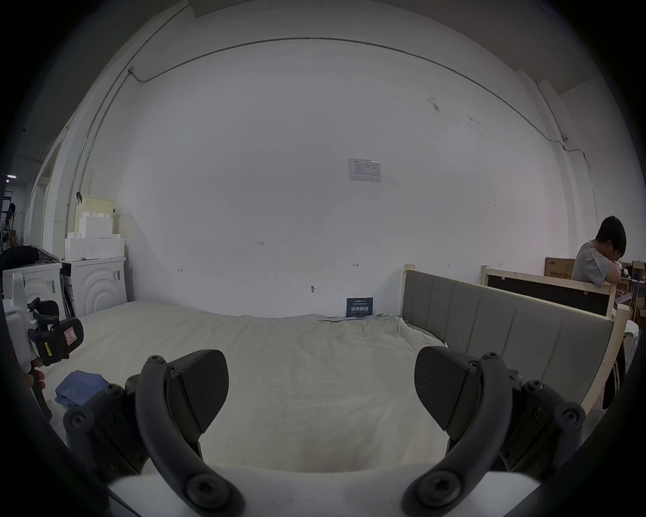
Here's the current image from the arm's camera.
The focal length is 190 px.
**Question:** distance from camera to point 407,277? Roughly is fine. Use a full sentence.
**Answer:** From where the picture was taken, point 407,277 is about 111 cm away.

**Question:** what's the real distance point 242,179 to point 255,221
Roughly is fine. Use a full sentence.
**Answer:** The segment joining point 242,179 and point 255,221 has a length of 31 cm.

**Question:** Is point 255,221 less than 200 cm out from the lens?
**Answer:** yes

